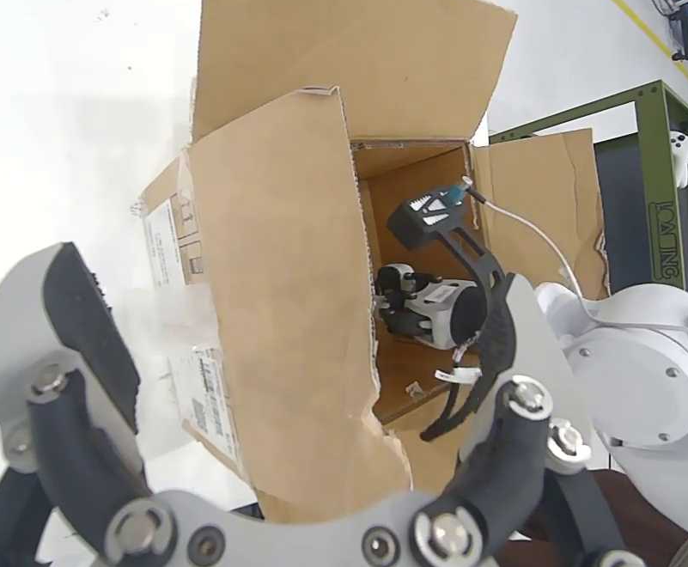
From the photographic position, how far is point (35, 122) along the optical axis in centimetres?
31.8

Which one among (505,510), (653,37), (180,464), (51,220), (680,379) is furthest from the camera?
(653,37)

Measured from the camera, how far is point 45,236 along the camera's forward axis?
32.3 centimetres

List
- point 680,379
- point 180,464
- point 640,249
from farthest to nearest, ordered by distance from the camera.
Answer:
1. point 640,249
2. point 180,464
3. point 680,379

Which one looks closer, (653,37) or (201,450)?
(201,450)

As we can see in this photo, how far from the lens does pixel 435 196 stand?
0.35 m

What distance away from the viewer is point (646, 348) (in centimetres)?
24.5

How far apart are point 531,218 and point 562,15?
9.461 ft

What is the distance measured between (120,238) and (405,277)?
28.7cm

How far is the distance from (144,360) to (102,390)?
1.086 feet

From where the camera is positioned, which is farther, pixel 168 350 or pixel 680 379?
pixel 168 350

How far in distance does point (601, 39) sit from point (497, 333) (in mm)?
3790

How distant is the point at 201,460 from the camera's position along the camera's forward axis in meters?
0.41

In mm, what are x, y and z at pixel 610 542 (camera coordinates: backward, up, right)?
(-76, -46, 47)

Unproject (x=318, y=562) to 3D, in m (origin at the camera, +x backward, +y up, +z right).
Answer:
(-0.059, -0.040, -0.004)

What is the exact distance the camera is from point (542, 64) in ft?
7.56

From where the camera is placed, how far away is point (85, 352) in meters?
0.09

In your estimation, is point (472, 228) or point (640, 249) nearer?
point (472, 228)

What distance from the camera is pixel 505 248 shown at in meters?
0.46

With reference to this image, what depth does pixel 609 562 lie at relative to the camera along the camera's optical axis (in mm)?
71

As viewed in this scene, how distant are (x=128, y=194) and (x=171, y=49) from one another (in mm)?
167

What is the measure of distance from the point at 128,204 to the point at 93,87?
0.12 meters

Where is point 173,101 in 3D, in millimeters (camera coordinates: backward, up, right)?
(-399, 191, -178)
